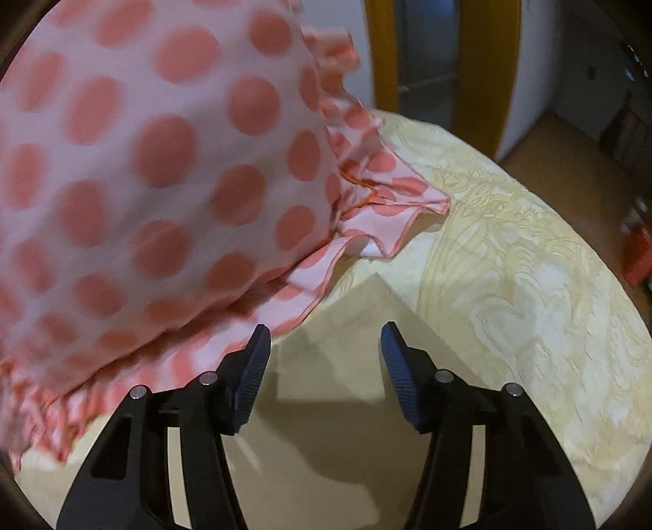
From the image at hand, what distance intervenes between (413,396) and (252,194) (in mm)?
92

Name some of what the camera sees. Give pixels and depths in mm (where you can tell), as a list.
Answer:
- pillow frill (367,204)
- patterned bedspread (509,265): 133 mm

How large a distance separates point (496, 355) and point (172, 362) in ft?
0.62

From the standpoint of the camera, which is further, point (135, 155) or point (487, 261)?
point (487, 261)

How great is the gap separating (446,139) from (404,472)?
27.7 centimetres

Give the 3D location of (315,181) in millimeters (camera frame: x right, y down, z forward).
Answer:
(-5, -43, 120)

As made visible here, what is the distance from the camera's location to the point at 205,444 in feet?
0.15

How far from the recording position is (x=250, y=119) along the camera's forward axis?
77 millimetres

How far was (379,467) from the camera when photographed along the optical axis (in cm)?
9.1

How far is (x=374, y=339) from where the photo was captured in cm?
12.7

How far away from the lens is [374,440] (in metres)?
0.10

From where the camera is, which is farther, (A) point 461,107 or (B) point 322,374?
(A) point 461,107

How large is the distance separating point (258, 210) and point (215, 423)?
79mm

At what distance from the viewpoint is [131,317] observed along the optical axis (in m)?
0.09

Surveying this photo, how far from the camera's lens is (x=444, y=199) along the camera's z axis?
15.9 cm

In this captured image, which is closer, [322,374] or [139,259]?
[139,259]

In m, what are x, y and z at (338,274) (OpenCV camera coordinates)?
(0.008, 0.004, 0.151)

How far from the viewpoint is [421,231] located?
0.512 ft
